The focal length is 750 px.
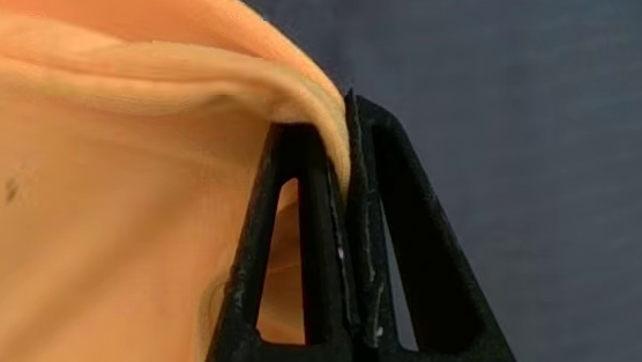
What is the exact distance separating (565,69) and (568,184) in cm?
3.2

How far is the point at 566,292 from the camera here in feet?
0.708

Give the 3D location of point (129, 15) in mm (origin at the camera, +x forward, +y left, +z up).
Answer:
(158, 42, 36)

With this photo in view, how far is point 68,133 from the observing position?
0.162 m

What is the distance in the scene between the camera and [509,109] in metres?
0.205

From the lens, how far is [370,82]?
0.196 m

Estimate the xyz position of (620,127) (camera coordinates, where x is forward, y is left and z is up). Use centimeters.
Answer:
(21.2, -8.3, 1.5)

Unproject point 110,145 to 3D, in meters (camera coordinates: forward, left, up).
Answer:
(0.163, 0.047, 0.008)

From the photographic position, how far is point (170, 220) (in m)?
0.168

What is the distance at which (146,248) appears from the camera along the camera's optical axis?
6.62 inches

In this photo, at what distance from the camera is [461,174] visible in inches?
8.06

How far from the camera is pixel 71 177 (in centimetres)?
16.3

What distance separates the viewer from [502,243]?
210 mm
